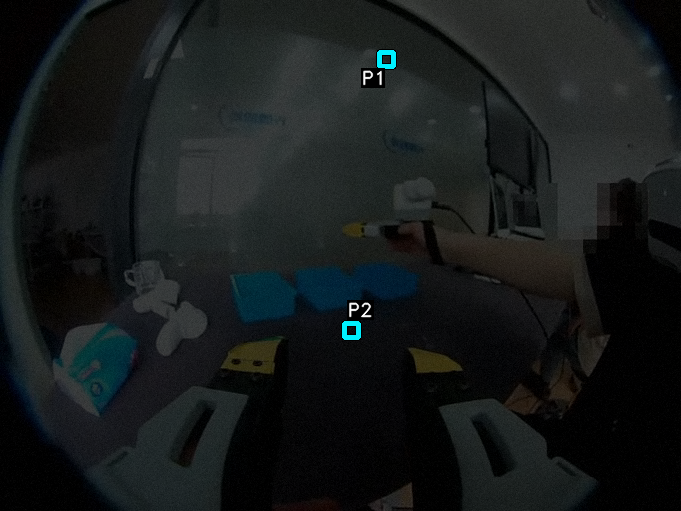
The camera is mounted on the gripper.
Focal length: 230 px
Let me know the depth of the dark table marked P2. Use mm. 390
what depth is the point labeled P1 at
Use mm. 806
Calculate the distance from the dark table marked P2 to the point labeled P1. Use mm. 1151
